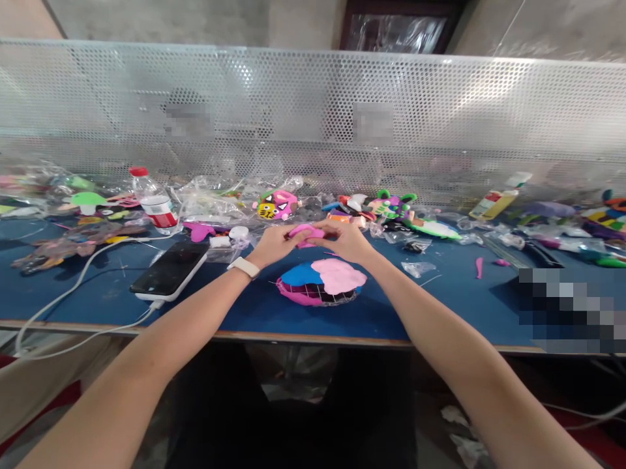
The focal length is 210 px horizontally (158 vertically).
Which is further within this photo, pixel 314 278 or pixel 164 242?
pixel 164 242

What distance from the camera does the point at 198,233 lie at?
0.518m

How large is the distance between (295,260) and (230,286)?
0.580ft

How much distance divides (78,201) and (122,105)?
0.654m

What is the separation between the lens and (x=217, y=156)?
41.90 inches

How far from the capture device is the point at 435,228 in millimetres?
643

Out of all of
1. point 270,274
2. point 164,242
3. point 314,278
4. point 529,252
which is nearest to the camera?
point 314,278

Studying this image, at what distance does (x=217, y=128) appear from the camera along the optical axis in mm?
1171

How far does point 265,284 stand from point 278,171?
2.370 feet

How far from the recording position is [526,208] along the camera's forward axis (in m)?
0.736

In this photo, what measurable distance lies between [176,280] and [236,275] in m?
0.118

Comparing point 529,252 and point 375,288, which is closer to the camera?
point 375,288

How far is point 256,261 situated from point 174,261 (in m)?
0.186

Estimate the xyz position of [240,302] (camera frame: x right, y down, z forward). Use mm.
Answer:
(-135, 166, 364)

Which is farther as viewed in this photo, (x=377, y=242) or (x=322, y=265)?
(x=377, y=242)

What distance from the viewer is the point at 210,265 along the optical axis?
1.490 ft

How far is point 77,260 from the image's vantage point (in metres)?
0.389

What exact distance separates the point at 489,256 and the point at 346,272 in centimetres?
44.5

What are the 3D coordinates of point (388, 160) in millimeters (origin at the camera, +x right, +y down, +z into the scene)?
(370, -485, 1078)

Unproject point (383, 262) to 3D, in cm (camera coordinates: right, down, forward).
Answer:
(12.6, 6.8, 38.7)

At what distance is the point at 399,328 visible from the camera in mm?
364

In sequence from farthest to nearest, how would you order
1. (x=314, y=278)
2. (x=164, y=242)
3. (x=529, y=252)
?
1. (x=529, y=252)
2. (x=164, y=242)
3. (x=314, y=278)

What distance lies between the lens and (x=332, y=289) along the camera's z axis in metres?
0.366
